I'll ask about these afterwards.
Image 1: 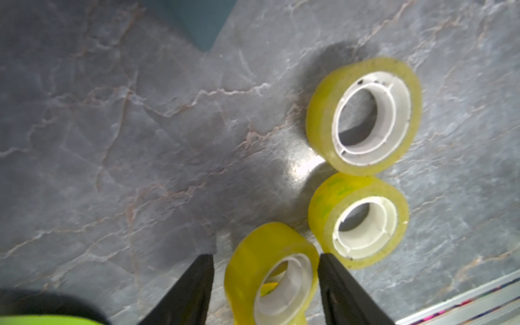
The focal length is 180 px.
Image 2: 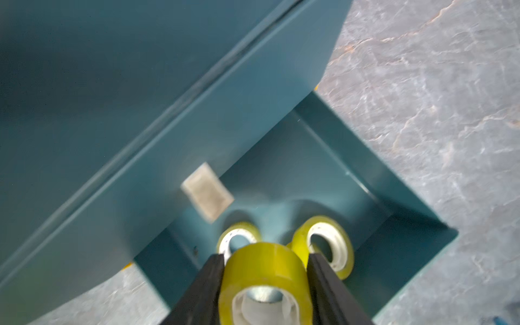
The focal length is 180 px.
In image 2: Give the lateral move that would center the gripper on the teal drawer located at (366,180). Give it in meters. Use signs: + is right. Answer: 0.100
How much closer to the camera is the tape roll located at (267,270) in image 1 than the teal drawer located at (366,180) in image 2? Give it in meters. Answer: 0.096
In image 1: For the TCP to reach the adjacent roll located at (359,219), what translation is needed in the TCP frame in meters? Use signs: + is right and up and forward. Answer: 0.059, 0.008, 0.022
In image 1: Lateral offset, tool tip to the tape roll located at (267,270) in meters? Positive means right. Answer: 0.002
